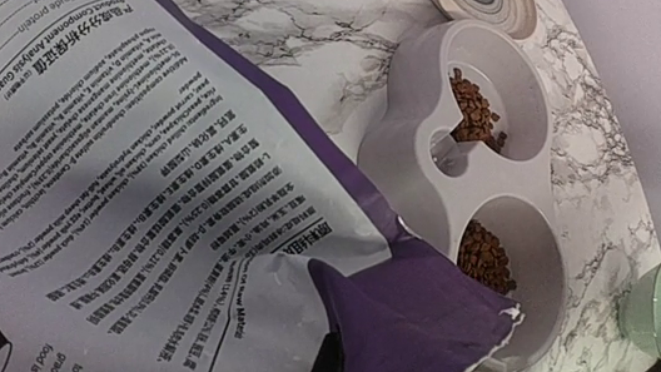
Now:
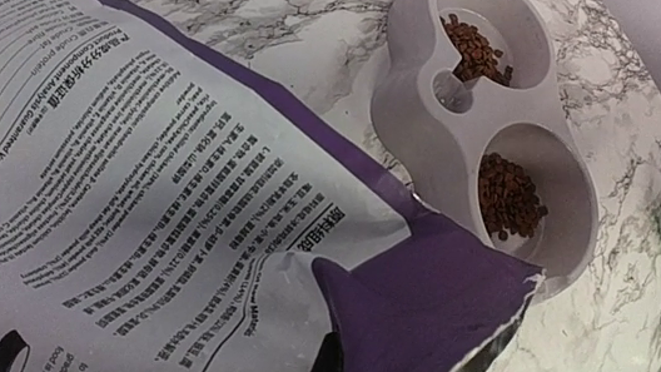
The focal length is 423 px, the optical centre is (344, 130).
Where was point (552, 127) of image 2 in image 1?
[537, 203]
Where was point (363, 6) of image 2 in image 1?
[369, 42]
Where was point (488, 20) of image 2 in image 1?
[491, 82]
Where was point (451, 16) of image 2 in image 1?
[455, 71]
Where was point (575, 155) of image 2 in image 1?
[555, 236]
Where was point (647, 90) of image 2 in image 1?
[628, 176]
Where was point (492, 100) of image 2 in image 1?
[485, 168]
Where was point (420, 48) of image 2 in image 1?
[422, 99]
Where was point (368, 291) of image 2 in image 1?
on the gripper
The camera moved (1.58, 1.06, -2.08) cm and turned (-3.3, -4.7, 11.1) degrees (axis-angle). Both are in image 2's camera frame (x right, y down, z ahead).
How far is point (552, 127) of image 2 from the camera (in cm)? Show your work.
In image 1: (537, 203)
Lens distortion: too large to triangulate
Depth ≈ 31.5 cm
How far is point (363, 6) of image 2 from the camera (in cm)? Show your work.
In image 1: (369, 42)
Lens distortion: small
Corrected for the turn = (369, 42) rotated by (3.3, 4.7, -11.1) degrees = (384, 9)
Disparity in x = 384 − 363 = 21 px
Pixels from centre = 384 − 344 = 40 px
Depth = (focal length × move right − pixels from centre × move ahead) ÷ disparity = (423 × 1.58 − 40 × (-2.08)) ÷ 21 = (668.34 − (-83.2)) ÷ 21 = 751.54 ÷ 21 = 35.8 cm
